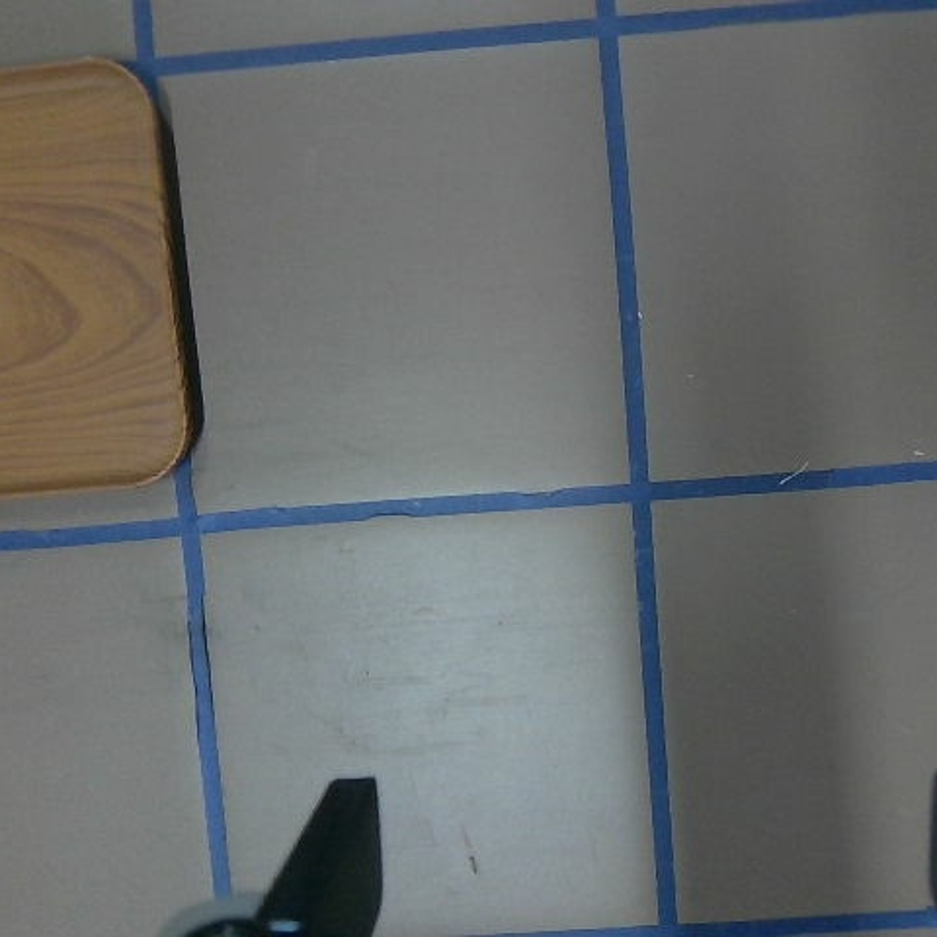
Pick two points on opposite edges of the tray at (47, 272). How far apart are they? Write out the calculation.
True size ≈ 22.0 cm
Edge pixels: (41, 67), (78, 489)
Size in pixels = √((78 − 41)² + (489 − 67)²) = 424 px
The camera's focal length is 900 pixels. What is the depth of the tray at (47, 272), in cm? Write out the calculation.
Distance = focal length × true size / size in pixels = 900 × 22.0 / 424 = 46.7 cm
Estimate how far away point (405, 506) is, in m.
0.479
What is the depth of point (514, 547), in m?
0.478
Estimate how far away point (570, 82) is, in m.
0.464
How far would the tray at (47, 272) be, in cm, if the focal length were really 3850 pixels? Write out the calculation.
Distance = focal length × true size / size in pixels = 3850 × 22.0 / 424 = 199.8 cm
